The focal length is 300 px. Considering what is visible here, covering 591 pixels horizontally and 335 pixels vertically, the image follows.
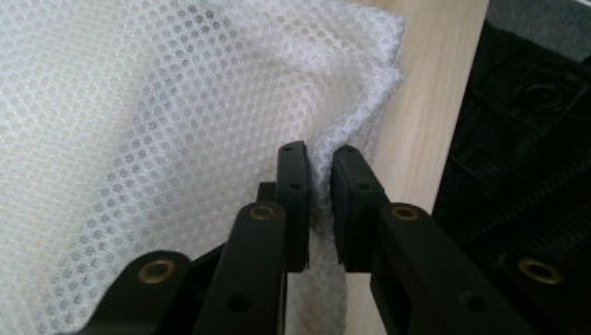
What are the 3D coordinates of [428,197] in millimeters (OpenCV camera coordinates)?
(57, 13, 129)

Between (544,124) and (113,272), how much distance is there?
0.691 ft

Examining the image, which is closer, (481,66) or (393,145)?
(393,145)

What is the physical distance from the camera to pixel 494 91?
0.169 m

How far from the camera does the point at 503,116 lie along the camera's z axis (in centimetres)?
16.4

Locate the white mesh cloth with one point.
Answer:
(152, 126)

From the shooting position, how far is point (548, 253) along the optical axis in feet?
0.506

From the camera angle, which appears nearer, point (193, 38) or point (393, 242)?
point (393, 242)

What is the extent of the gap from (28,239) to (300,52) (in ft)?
0.412

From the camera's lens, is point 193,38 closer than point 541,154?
Yes

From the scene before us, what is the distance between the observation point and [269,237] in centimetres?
6.3

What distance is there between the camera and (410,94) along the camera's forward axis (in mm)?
137

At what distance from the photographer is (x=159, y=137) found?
109 millimetres

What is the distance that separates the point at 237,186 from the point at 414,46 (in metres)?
0.105

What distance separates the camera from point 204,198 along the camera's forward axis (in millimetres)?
107

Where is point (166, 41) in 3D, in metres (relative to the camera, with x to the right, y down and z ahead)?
(-0.049, -0.048, 0.114)

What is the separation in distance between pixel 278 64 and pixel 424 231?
8.1 cm

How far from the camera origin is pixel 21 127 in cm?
12.1
